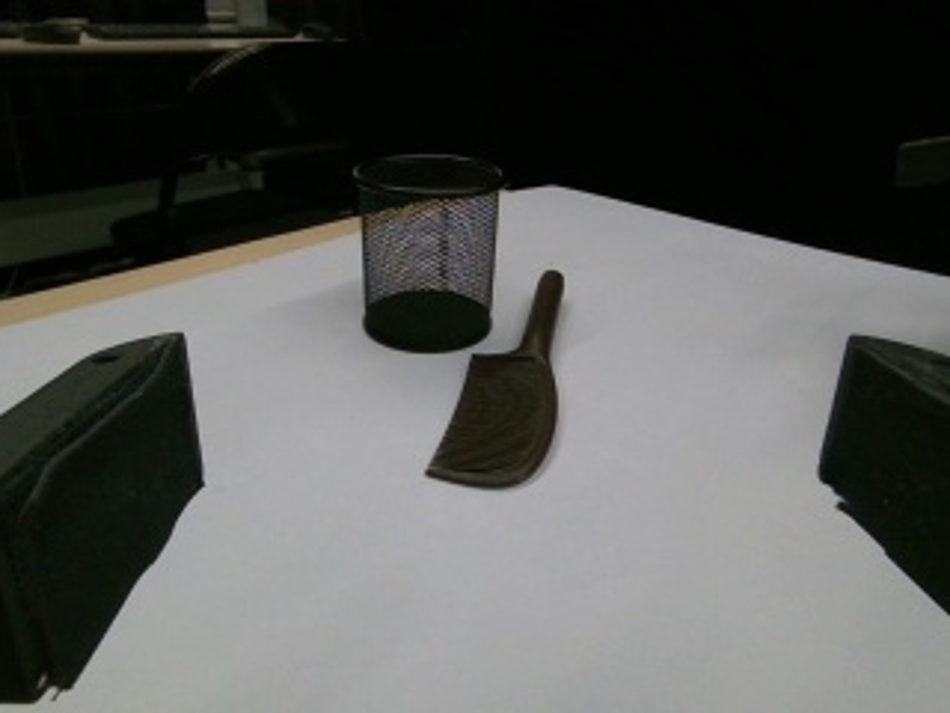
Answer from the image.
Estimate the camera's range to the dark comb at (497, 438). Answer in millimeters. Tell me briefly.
The distance between the lens and the dark comb at (497, 438) is 307 mm.
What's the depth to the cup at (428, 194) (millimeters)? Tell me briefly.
From the viewpoint of this photo, the cup at (428, 194) is 339 mm away.
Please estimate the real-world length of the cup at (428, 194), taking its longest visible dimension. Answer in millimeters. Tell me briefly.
At its longest, the cup at (428, 194) measures roughly 127 mm.
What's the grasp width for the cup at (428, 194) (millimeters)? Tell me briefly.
The real width of the cup at (428, 194) is roughly 76 mm.
